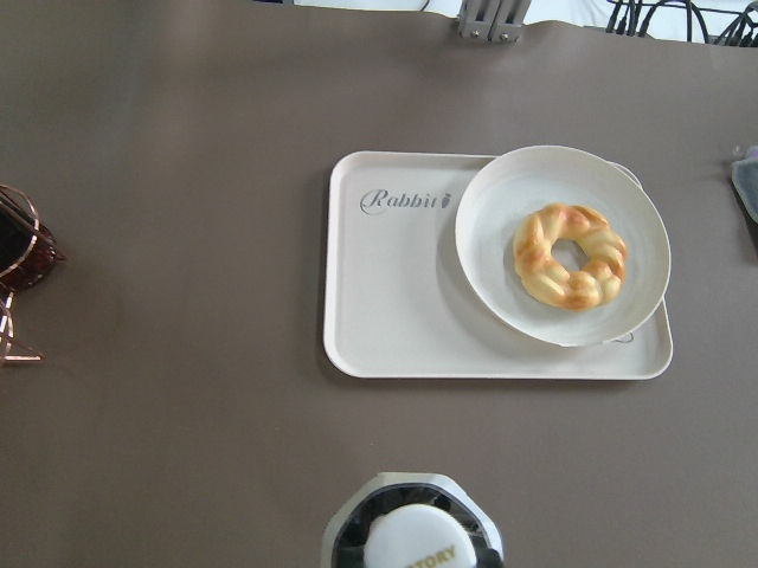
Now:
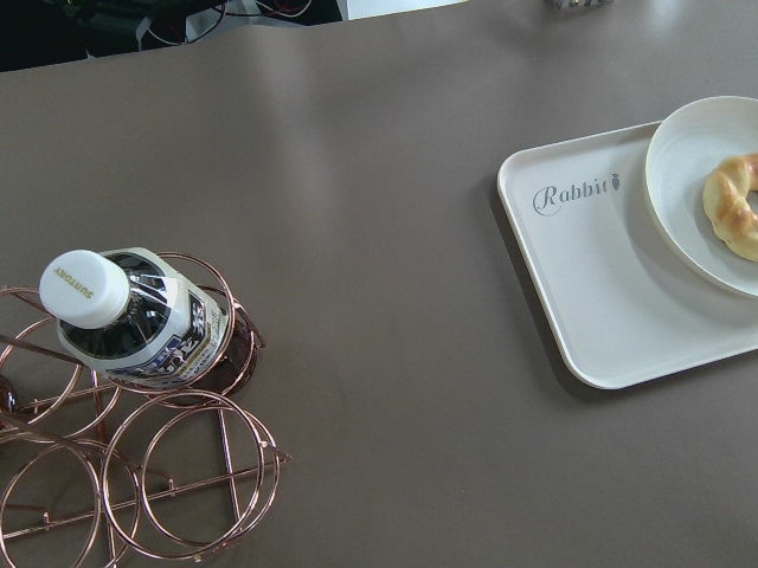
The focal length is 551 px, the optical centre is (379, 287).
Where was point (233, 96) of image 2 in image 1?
[136, 43]
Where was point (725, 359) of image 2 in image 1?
[480, 382]
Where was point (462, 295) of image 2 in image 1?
[262, 262]
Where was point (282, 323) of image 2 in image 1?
[94, 243]
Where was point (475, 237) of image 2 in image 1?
[296, 215]
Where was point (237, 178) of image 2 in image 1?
[109, 112]
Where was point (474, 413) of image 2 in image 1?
[228, 365]
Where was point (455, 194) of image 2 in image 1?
[294, 174]
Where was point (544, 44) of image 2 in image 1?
[434, 64]
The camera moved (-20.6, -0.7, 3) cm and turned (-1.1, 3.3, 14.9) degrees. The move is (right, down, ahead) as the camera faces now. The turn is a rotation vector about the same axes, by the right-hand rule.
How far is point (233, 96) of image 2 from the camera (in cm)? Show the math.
In image 1: (136, 43)
Lens distortion: small
Corrected for the turn = (136, 43) rotated by (1.1, -3.3, -14.9) degrees = (36, 100)
Parallax in x = 36 - 233 = -197 px
Pixels from centre = 36 - 379 = -343 px
Depth = (focal length · move right - pixels from centre · move ahead) / parallax = (551 · (-20.6) - (-343) · 3) / (-197) = (-11350.6 - (-1029)) / (-197) = -10321.6 / (-197) = 52.4 cm
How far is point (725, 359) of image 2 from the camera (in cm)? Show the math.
In image 1: (480, 382)
Lens distortion: small
Corrected for the turn = (480, 382) rotated by (1.1, -3.3, -14.9) degrees = (467, 346)
Parallax in x = 467 - 725 = -258 px
Pixels from centre = 467 - 379 = 88 px
Depth = (focal length · move right - pixels from centre · move ahead) / parallax = (551 · (-20.6) - 88 · 3) / (-258) = (-11350.6 - 264) / (-258) = -11614.6 / (-258) = 45.0 cm
